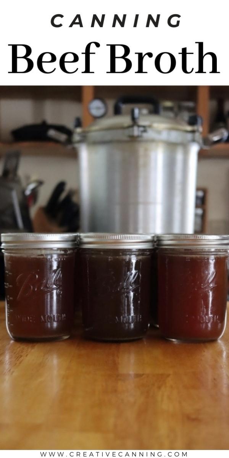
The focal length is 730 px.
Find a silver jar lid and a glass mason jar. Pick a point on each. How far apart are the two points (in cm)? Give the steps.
Silver jar lid: pixel (116, 240), depth ~ 88.3 cm
Glass mason jar: pixel (116, 284), depth ~ 87.8 cm
Difference in the image plane ~ 5.4 cm
Depth difference = 88.3 - 87.8 = 0.5 cm
Distance = sqrt(difference in the image plane**2 + depth difference**2) = sqrt(5.4**2 + 0.5**2) = 5.4 cm
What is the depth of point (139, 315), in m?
0.885
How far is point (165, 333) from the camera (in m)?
0.896
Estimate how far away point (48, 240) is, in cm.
88.5
